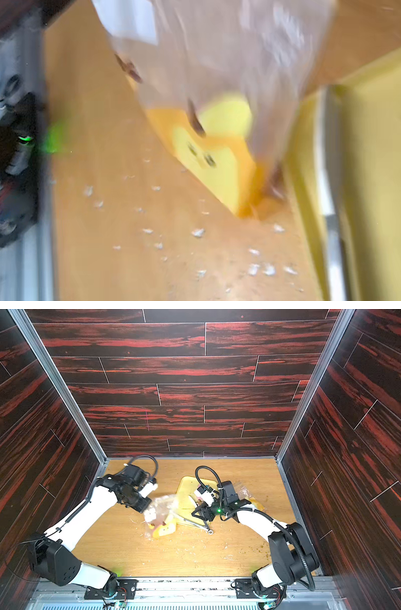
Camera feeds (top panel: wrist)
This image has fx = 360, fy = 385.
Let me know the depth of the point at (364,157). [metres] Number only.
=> 0.222
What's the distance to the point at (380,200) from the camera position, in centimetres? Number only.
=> 20.7
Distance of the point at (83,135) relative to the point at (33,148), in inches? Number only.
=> 3.1
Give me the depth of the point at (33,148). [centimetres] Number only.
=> 46.0
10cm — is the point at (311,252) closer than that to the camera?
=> No.
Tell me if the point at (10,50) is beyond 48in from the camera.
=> No.
